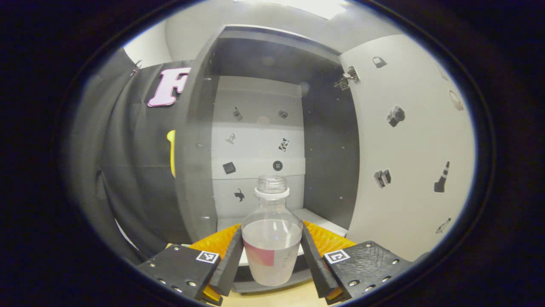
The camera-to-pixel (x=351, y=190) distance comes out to 12.0 in.
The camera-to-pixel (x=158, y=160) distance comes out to 19.4 in.
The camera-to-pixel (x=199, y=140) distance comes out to 9.0 in.
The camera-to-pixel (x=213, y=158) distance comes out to 16.7 in.
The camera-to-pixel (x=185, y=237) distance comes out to 19.3 in.
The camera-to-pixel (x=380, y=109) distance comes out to 8.2 in.
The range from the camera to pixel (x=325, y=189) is 16.2 in.
